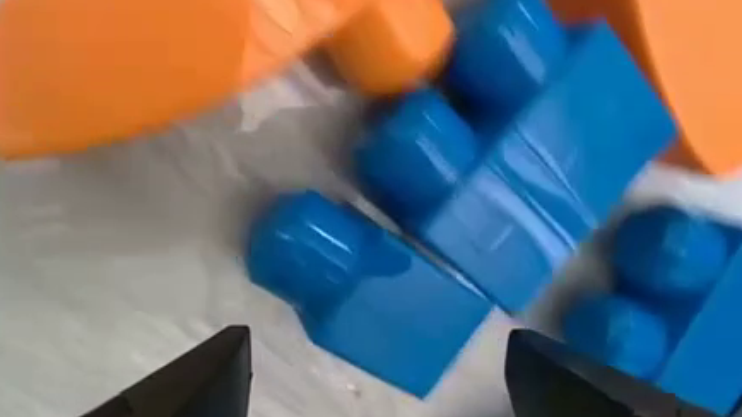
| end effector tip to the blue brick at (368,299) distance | 25 millimeters. |
